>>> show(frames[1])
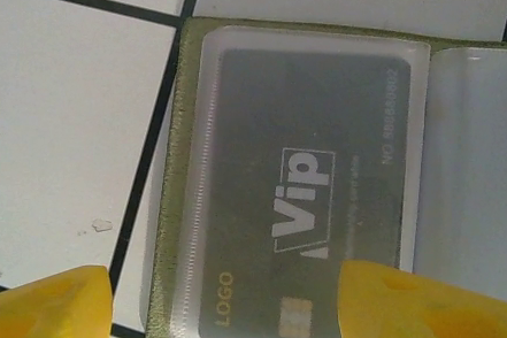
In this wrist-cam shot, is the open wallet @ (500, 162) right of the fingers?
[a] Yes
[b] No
a
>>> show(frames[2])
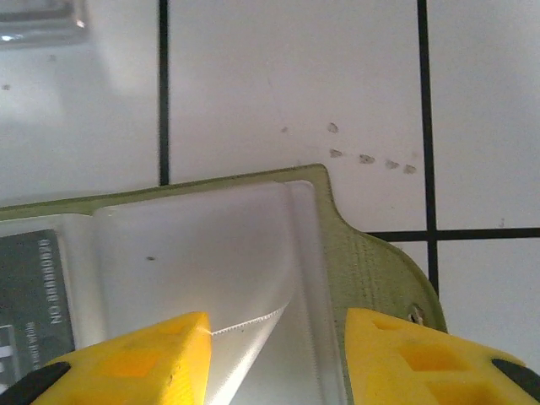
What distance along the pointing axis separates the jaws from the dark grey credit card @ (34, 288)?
1.4 cm
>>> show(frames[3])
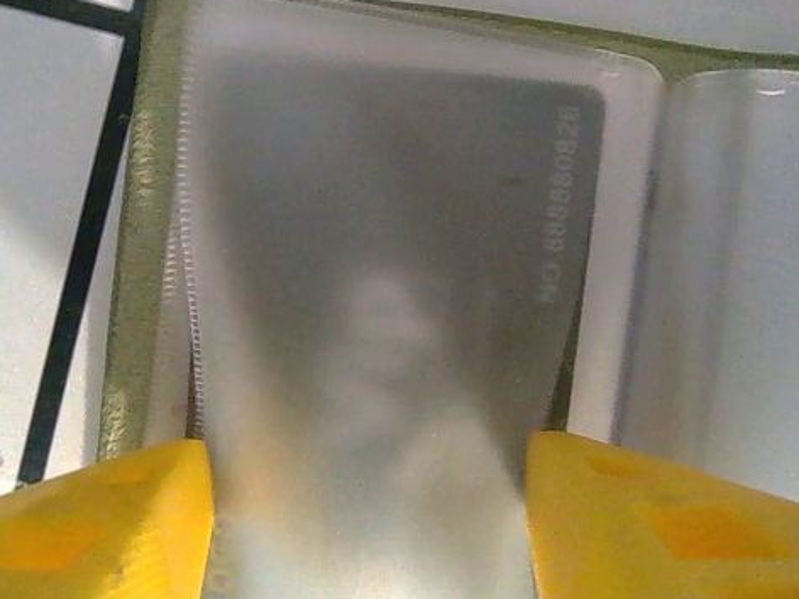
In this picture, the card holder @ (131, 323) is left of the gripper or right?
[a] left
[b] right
a
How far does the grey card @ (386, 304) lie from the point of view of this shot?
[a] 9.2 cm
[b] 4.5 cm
a
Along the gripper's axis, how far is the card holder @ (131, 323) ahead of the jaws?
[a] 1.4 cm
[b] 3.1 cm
a
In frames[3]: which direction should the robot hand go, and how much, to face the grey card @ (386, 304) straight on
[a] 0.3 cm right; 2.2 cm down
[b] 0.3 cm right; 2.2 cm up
b
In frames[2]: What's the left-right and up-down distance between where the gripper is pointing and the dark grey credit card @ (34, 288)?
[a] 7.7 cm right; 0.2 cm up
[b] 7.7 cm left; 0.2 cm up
b
